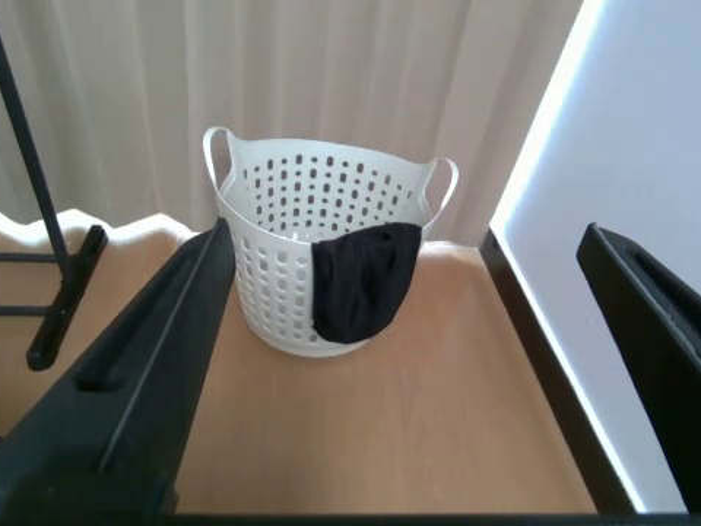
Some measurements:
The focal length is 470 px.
Which lies at a shorter distance from the camera: the point at <94, 216> or the point at <0, 28>?
[A] the point at <94, 216>
[B] the point at <0, 28>
B

How far apart are the point at <355, 111> and the point at <501, 173> in real space, point to point?
[A] 39.8cm
[B] 21.4cm
A

Is it the point at <355, 111> or the point at <82, 212> that's closer to the camera?
[A] the point at <82, 212>
[B] the point at <355, 111>
B

Not the pixel distance, the real one: how far is the point at <546, 180> from the point at <82, 212>?
[A] 68.3cm
[B] 179.4cm
[C] 42.2cm
[D] 110.7cm
D

